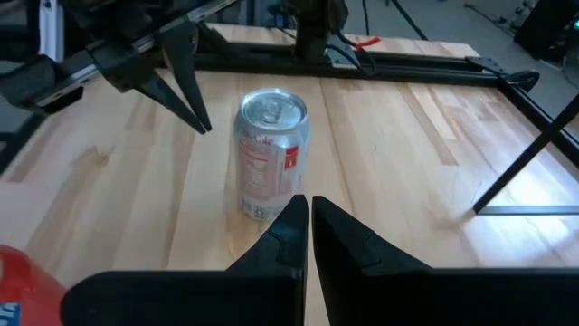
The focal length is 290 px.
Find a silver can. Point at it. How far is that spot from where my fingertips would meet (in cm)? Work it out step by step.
Where the fingertips would meet: at (316, 210), depth ~ 10.9 cm
Silver can: at (272, 127), depth ~ 21.9 cm
Forward = object depth - fingertip depth = 21.9 - 10.9 = 11.0 cm
Right of the fingertips ~ -2.2 cm
Down from the fingertips ~ -4.3 cm
Distance = sqrt(forward**2 + right**2 + down**2) = sqrt(11.0**2 + (-2.2)**2 + (-4.3)**2) = 12.0 cm
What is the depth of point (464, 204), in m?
0.346
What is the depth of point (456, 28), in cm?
300.8
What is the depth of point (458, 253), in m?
0.300
